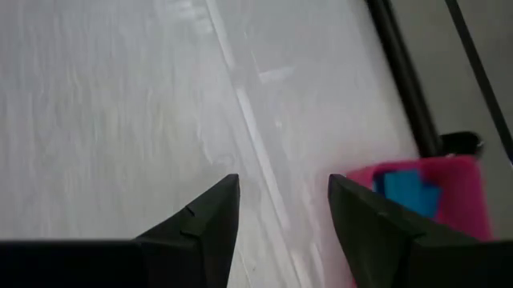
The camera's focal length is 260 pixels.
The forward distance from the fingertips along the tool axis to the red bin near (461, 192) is 147 mm.
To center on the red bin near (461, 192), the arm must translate right.
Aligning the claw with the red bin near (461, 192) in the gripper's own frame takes 210 mm to the right and 90 mm down.
